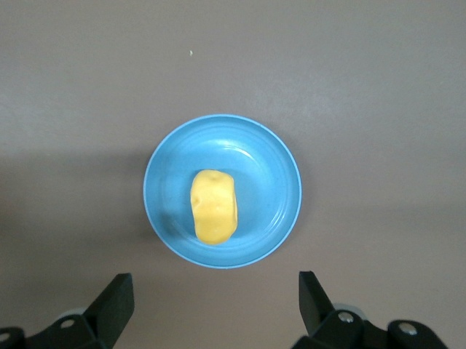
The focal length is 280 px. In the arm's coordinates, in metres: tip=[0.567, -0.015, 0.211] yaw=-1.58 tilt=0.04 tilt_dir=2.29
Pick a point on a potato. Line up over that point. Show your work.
Potato: pixel (214, 205)
Spot straight below the gripper: (228, 206)
Offset right in the picture: about -0.017 m
Offset up in the picture: about 0.002 m
Picture right, in the arm's axes = (cos(yaw), sin(yaw)) = (cos(-1.58), sin(-1.58)) = (-0.009, -1.000)
Picture up, in the arm's axes = (-sin(yaw), cos(yaw)) = (1.000, -0.009)
Move = offset right * picture right + offset up * picture up = -0.017 * (-0.009, -1.000) + 0.002 * (1.000, -0.009) = (0.002, 0.017) m
Goal = tip + move = (0.567, -0.015) + (0.002, 0.017) = (0.569, 0.002) m
Length of the move = sqrt(0.002^2 + 0.017^2) = 0.017 m
Lined up before the move (within 0.02 m)? 0.017 < 0.02, so yes
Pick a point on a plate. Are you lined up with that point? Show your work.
Plate: pixel (277, 182)
Spot straight below the gripper: (228, 206)
Offset right in the picture: about 0.061 m
Offset up in the picture: about 0.022 m
Picture right, in the arm's axes = (cos(yaw), sin(yaw)) = (cos(-1.58), sin(-1.58)) = (-0.009, -1.000)
Picture up, in the arm's axes = (-sin(yaw), cos(yaw)) = (1.000, -0.009)
Move = offset right * picture right + offset up * picture up = 0.061 * (-0.009, -1.000) + 0.022 * (1.000, -0.009) = (0.021, -0.061) m
Goal = tip + move = (0.567, -0.015) + (0.021, -0.061) = (0.588, -0.076) m
Length of the move = sqrt(0.021^2 + (-0.061)^2) = 0.065 m
Lined up (within 0.02 m)? 0.065 >= 0.02, so no
